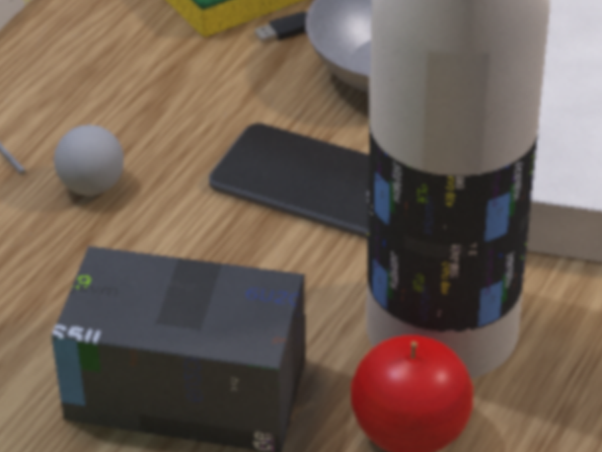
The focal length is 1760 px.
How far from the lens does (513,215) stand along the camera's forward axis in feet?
3.120

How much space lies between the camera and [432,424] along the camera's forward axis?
943mm

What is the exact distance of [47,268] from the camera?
3.577 ft

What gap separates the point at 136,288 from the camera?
977 millimetres

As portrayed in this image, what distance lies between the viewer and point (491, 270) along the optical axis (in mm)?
968

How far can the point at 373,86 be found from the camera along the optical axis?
917 mm

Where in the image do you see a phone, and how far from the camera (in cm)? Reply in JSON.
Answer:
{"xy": [296, 177], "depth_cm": 113.9}

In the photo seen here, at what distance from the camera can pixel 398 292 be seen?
0.986 m
